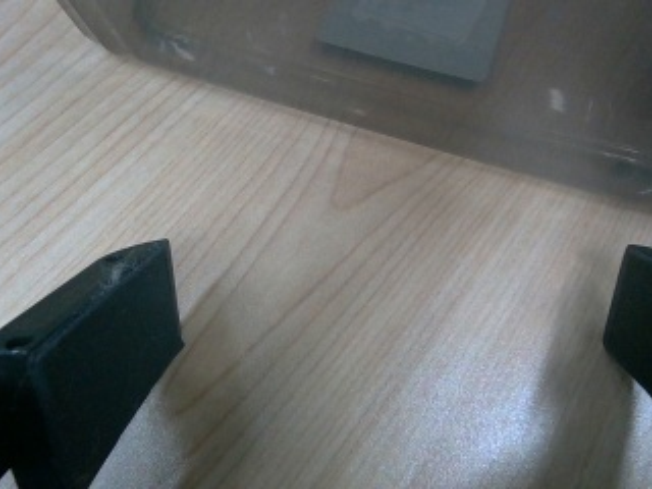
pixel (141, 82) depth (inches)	5.1
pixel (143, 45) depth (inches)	5.4
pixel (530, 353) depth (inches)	3.6
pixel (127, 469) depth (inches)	3.4
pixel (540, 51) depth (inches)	5.1
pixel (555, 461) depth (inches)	3.3
